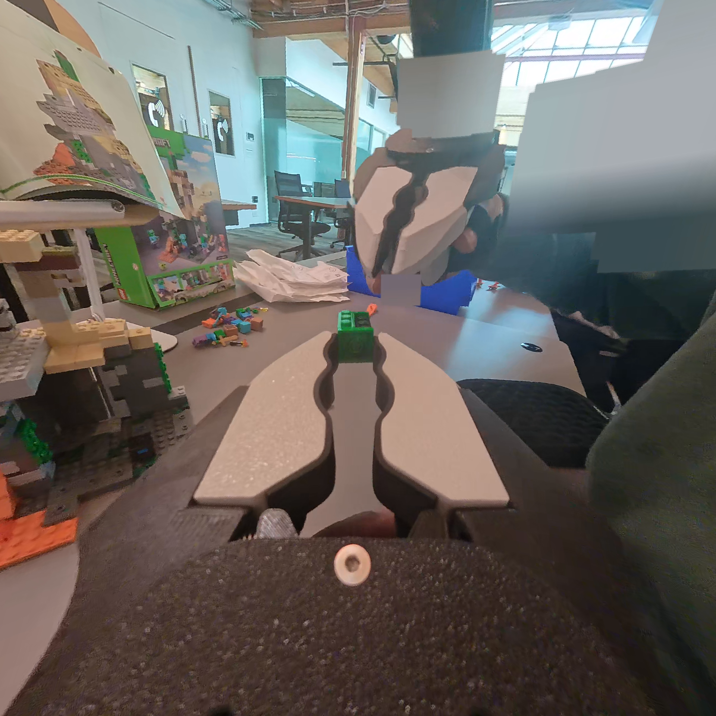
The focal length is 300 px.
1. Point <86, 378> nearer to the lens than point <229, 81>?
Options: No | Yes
Yes
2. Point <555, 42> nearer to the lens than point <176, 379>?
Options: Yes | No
No
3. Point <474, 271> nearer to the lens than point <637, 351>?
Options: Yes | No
Yes
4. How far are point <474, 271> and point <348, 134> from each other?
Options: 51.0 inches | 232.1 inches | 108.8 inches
232.1 inches
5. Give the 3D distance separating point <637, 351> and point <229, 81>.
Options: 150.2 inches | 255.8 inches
255.8 inches
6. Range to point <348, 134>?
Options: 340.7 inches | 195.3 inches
195.3 inches
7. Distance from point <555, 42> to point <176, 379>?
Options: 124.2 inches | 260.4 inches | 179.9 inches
260.4 inches
